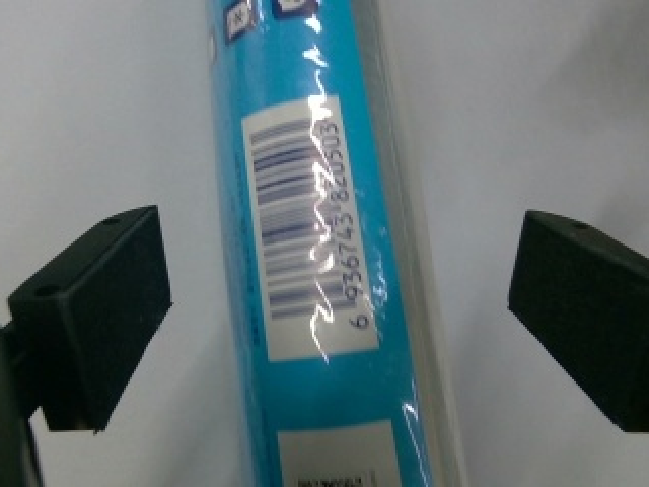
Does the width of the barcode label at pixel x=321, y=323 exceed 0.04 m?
no
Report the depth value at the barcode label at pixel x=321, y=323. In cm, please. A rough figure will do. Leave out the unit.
10
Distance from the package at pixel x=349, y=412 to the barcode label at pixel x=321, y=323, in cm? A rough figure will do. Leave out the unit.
2
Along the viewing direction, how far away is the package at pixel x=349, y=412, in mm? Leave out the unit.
94
